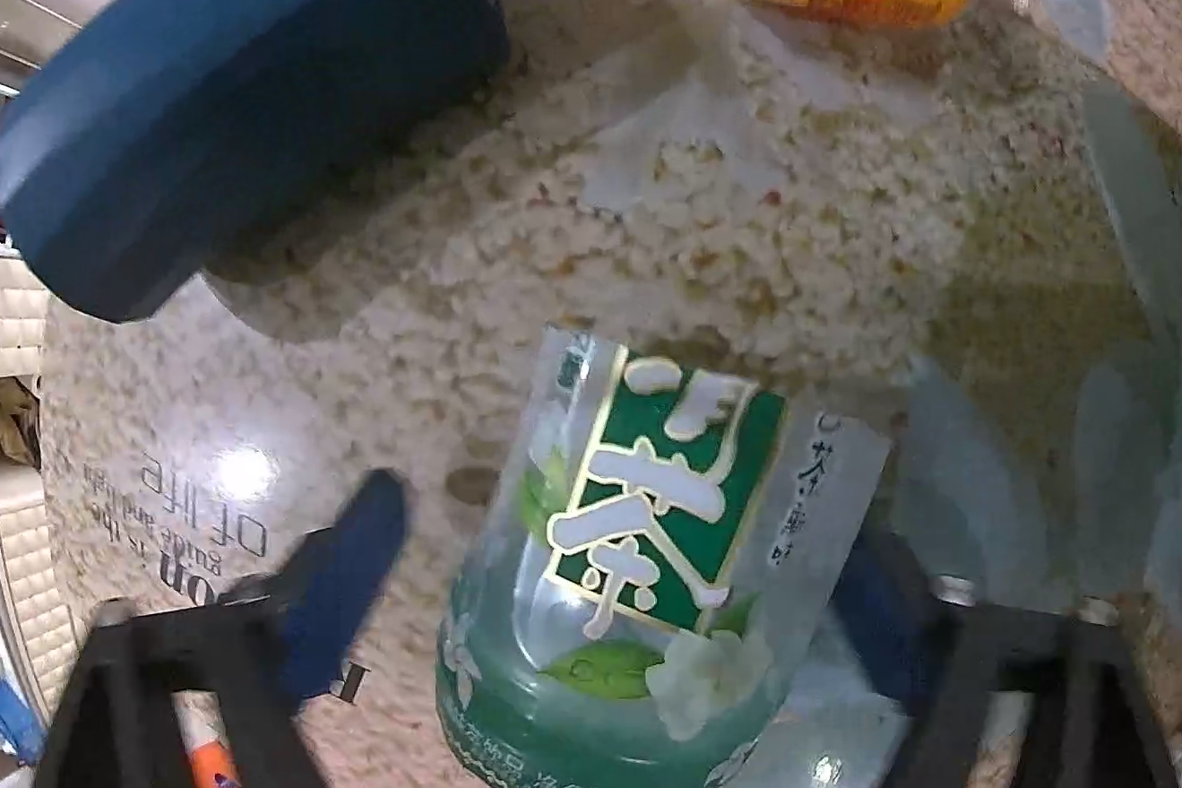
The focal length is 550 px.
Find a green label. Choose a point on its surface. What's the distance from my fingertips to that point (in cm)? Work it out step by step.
Where the fingertips would meet: at (609, 471), depth ~ 13.1 cm
Green label: at (678, 454), depth ~ 6.3 cm
Forward = object depth - fingertip depth = 6.3 - 13.1 = -6.8 cm
Right of the fingertips ~ 0.8 cm
Down from the fingertips ~ -2.0 cm
Straight-line distance = sqrt(forward**2 + right**2 + down**2) = sqrt((-6.8)**2 + 0.8**2 + (-2.0)**2) = 7.1 cm
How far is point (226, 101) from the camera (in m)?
0.076
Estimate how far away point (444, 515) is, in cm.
12.6
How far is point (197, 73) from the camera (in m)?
0.070
